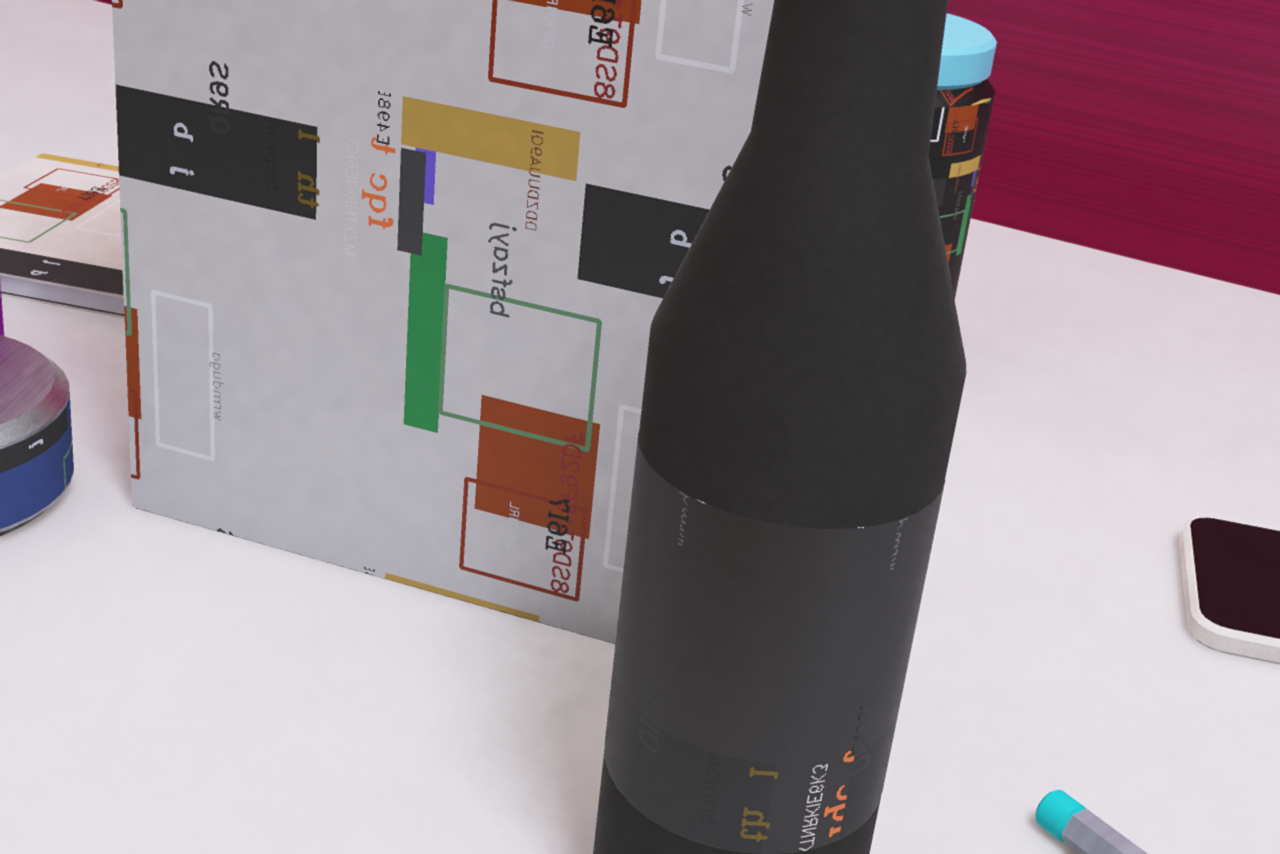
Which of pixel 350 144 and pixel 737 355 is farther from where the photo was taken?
pixel 350 144

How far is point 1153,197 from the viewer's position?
96.2cm

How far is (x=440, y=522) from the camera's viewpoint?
47.8 cm

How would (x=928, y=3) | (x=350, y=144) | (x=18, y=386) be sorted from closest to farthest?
(x=928, y=3)
(x=350, y=144)
(x=18, y=386)

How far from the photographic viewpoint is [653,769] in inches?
13.54

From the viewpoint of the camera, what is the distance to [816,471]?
304 millimetres

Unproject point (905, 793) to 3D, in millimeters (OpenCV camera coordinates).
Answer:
(66, 91, 429)

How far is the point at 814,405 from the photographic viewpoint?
0.981 ft

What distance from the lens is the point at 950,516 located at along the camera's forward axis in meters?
0.560

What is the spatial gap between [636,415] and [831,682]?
0.436ft

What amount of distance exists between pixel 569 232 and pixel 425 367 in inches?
2.35

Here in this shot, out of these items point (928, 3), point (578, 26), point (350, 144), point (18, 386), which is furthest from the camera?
point (18, 386)

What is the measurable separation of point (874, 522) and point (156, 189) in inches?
9.64

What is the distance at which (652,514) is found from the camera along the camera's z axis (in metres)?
0.326

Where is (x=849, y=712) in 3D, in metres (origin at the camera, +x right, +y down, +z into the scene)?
(0.040, 0.055, 0.332)

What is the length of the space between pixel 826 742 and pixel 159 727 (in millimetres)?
179

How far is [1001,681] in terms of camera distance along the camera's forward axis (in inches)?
18.81

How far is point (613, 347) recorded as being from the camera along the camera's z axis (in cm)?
43.8

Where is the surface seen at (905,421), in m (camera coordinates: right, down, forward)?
(0.047, -0.001, 0.305)

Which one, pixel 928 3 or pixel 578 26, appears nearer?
pixel 928 3

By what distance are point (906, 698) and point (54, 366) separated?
26.9cm

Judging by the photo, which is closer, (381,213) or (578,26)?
(578,26)

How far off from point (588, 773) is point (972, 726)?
0.106m
